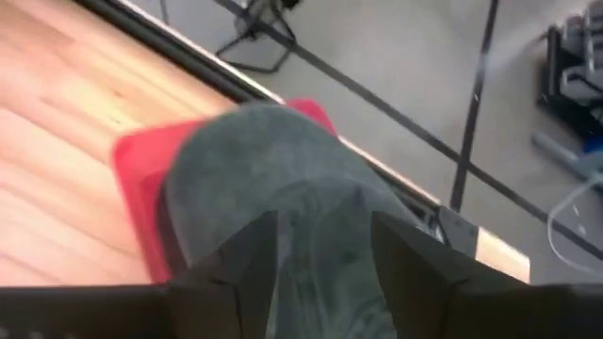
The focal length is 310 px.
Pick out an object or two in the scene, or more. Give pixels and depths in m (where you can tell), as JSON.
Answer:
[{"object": "grey hat", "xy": [273, 169]}, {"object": "red bin", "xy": [137, 179], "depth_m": 0.231}]

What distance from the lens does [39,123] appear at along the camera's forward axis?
0.27 m

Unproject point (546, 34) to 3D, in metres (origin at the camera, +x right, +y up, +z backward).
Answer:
(2.189, 1.213, -2.684)

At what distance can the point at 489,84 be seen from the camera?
2.13m

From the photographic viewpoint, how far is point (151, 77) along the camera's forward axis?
0.33m

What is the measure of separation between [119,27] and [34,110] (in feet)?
0.41

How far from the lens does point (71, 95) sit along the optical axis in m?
0.29

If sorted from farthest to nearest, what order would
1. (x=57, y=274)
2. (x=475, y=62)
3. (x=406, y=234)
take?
(x=475, y=62)
(x=57, y=274)
(x=406, y=234)

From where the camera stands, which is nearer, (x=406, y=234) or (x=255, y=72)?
(x=406, y=234)

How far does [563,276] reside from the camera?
5.488 feet

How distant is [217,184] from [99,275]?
137mm

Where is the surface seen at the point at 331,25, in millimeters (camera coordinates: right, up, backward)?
(181, 844, -1771)

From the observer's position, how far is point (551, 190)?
1925 mm

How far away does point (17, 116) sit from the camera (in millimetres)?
266

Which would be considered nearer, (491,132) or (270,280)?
(270,280)

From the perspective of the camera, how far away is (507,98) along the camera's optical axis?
215.0 cm

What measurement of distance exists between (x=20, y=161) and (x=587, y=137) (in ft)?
10.30

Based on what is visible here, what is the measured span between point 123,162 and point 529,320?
0.828ft
